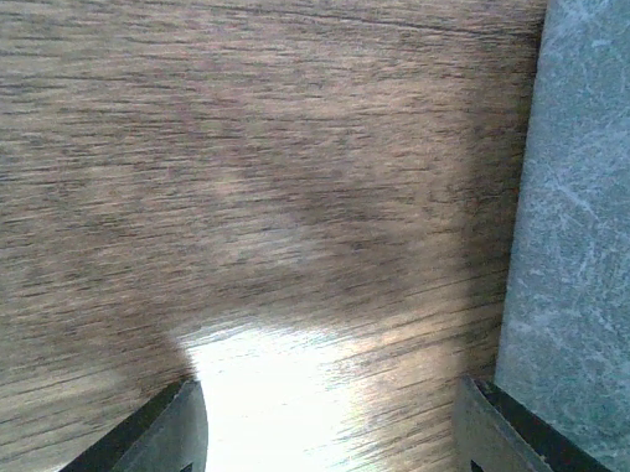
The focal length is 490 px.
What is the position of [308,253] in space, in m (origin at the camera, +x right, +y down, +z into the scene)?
(-0.001, 0.003, 0.099)

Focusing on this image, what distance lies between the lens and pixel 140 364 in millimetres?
92

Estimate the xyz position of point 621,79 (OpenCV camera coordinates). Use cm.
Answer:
(4.8, -2.4, 7.4)

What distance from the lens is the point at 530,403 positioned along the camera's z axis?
0.10m

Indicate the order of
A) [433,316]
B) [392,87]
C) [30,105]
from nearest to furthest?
[30,105], [392,87], [433,316]

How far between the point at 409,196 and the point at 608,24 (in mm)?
47

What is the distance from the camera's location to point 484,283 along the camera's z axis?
4.70 inches

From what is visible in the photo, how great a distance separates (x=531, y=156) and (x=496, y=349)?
0.06 m

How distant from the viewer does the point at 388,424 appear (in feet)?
0.40

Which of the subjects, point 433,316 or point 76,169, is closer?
point 76,169

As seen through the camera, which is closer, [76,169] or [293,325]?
[76,169]

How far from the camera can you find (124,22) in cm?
7.5

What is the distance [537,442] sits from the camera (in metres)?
0.06

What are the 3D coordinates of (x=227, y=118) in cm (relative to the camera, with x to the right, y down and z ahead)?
(-1.5, -2.1, 8.5)

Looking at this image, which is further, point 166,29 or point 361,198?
point 361,198

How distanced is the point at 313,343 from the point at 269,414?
18mm

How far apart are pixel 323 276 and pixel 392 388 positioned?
0.121ft

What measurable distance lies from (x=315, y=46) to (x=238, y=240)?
0.04 meters

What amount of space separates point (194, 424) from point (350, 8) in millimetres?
81

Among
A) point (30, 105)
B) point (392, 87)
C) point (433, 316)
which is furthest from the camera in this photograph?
point (433, 316)

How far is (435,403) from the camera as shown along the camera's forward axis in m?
0.12

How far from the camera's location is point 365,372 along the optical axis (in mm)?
113

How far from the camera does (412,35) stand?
0.308 ft
